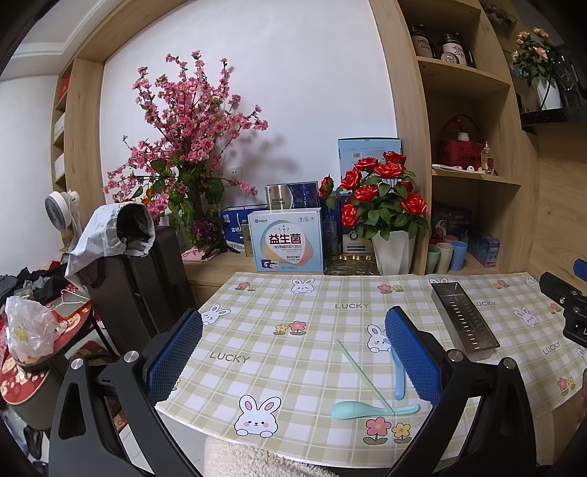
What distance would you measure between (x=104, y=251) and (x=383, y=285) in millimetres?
881

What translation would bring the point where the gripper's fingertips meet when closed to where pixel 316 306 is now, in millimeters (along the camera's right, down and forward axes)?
(68, 137, 472)

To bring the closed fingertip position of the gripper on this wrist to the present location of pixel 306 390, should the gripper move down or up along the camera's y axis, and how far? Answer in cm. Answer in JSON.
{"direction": "down", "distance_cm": 23.0}

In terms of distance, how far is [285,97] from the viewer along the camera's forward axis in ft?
3.023

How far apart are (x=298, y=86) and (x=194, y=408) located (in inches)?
47.97

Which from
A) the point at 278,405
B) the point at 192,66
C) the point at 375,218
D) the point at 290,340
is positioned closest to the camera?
the point at 278,405

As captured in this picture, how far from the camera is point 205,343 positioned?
481mm

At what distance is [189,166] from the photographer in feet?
3.032

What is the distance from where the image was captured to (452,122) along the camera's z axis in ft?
2.223

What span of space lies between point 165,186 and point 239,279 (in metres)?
0.584

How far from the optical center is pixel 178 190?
921mm

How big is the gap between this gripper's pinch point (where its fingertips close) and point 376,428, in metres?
0.311

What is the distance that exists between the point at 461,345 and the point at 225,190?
1195 mm

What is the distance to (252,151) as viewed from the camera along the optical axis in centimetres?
105.2

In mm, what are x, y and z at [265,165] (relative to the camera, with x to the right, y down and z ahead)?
(-129, -385, 1062)

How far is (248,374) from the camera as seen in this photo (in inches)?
15.38

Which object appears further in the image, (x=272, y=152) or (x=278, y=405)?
(x=272, y=152)

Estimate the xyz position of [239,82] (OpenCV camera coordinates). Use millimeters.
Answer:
(-271, -841, 934)

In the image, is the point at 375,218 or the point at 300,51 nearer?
the point at 375,218

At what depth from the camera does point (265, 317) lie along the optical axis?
1.891 feet

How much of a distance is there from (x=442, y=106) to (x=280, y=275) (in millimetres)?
1033

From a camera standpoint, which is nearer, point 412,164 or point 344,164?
point 412,164

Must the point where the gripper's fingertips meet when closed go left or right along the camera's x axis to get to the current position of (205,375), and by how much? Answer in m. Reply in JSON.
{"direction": "left", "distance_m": 0.177}

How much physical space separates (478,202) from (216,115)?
4.212 ft

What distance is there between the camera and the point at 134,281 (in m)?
0.604

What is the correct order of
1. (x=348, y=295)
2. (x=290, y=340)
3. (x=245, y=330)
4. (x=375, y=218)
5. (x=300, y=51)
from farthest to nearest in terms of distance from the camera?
(x=300, y=51)
(x=348, y=295)
(x=375, y=218)
(x=245, y=330)
(x=290, y=340)

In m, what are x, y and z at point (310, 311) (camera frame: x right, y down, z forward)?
(0.049, 0.182, 0.586)
